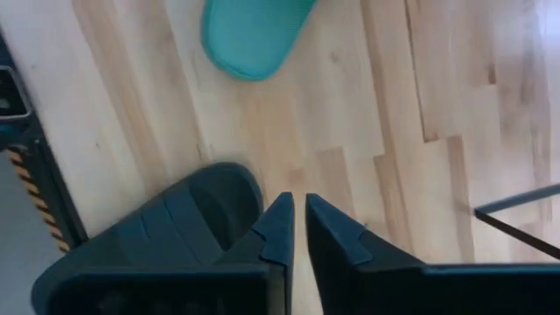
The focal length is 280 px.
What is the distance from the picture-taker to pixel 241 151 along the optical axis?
0.929ft

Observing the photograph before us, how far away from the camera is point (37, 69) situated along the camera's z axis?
0.253m

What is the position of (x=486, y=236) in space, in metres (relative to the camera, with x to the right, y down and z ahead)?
(0.243, 0.093, 0.330)

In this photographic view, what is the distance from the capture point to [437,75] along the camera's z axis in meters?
0.286

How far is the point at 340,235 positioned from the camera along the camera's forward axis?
0.071m

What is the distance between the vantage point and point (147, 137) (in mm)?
272

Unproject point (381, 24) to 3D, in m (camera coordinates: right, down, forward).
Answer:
(0.099, -0.128, 0.271)

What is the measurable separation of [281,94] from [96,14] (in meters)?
0.178

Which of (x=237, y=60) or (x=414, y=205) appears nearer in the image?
(x=237, y=60)

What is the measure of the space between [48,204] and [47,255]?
5.4cm

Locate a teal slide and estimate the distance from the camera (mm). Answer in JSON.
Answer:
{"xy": [254, 35], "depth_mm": 245}

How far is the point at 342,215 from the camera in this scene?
3.32 inches

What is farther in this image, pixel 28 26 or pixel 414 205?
pixel 414 205

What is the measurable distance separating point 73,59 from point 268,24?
177 millimetres

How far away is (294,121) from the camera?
28.2 cm

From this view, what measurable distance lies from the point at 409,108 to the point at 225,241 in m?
0.228

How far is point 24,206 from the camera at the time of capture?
0.899ft
